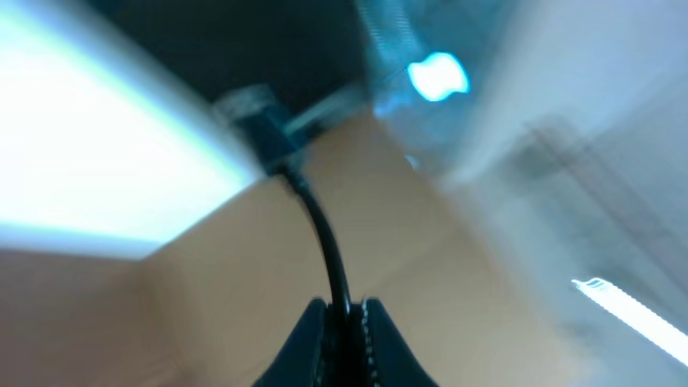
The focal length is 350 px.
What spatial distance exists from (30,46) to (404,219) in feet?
2.409

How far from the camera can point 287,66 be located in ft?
2.441

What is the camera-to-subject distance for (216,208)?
3.159 ft

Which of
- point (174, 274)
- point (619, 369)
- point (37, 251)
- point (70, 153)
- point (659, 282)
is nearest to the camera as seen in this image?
point (70, 153)

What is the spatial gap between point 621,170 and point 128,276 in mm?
2979

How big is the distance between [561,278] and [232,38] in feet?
10.662

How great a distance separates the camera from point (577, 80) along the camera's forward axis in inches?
79.98

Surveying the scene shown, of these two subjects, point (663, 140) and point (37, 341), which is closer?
point (37, 341)

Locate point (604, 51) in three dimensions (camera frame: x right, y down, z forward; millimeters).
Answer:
(1328, -735, 1777)

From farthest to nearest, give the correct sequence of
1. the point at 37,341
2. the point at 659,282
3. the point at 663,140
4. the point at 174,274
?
the point at 659,282 > the point at 663,140 > the point at 174,274 > the point at 37,341

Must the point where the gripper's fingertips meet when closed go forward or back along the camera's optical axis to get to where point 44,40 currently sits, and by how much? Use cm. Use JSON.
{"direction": "forward", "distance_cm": 32.0}

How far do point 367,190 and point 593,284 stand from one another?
2815 millimetres

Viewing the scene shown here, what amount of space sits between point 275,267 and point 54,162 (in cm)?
50.8

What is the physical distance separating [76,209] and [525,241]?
322.1cm

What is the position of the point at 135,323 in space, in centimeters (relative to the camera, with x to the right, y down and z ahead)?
(-49.3, 30.2, 80.9)

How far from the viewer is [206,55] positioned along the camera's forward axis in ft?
2.006

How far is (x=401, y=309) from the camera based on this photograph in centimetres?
82.7

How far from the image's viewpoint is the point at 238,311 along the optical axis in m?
0.884

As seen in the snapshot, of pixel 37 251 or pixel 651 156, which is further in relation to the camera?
pixel 651 156

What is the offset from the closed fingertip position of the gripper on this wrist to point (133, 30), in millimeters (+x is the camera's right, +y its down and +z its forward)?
(-311, -273, 411)

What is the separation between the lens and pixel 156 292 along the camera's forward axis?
92.9cm

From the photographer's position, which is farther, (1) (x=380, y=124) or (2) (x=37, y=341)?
(1) (x=380, y=124)

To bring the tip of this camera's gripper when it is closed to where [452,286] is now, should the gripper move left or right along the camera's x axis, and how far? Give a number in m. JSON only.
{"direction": "right", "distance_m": 0.249}

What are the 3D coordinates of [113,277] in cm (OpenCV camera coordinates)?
(-56.2, 20.2, 83.3)

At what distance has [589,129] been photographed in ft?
7.655

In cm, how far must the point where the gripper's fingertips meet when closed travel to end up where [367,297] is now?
78.2

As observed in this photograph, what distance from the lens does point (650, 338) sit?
2.590 metres
